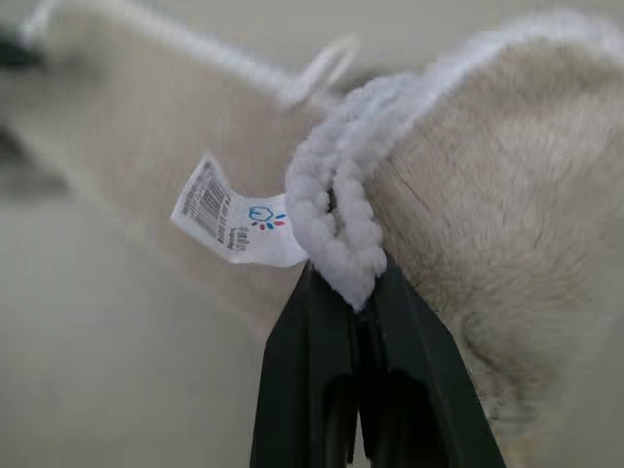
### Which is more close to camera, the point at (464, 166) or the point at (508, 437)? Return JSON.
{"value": "point at (508, 437)"}

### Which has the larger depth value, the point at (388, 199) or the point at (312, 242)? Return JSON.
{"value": "point at (388, 199)"}

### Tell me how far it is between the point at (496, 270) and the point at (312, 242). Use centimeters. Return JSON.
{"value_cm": 4.8}

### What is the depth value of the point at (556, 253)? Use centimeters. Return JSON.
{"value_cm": 9.1}

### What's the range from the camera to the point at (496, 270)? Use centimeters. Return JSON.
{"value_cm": 9.1}

